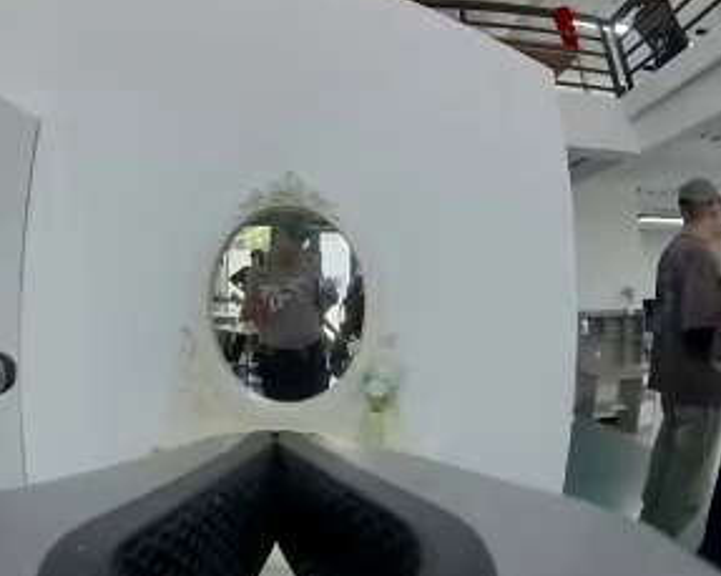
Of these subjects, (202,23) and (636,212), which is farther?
(636,212)

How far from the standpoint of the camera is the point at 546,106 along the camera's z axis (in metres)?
1.188

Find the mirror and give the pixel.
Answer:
(287, 303)

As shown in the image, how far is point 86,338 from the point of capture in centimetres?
105.4

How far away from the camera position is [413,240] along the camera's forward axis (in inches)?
44.85

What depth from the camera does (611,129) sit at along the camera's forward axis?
250.2 cm

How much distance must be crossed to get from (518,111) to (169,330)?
1324 millimetres

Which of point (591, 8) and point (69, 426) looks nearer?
point (69, 426)

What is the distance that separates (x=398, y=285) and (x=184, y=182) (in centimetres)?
73.2

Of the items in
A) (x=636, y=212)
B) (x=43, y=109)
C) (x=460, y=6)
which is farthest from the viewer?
(x=636, y=212)

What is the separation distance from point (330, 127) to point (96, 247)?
862 millimetres

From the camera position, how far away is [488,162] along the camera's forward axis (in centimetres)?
116.4

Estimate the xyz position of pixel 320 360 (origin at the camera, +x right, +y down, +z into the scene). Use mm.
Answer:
(-115, 217, 1128)

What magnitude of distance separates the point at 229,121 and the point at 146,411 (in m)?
0.967

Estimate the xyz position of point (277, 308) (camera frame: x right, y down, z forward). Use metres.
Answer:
(-0.243, 0.063, 1.116)

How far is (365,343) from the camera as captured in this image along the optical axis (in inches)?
43.63

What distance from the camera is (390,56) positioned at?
44.58 inches

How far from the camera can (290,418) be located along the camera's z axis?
1.103 m
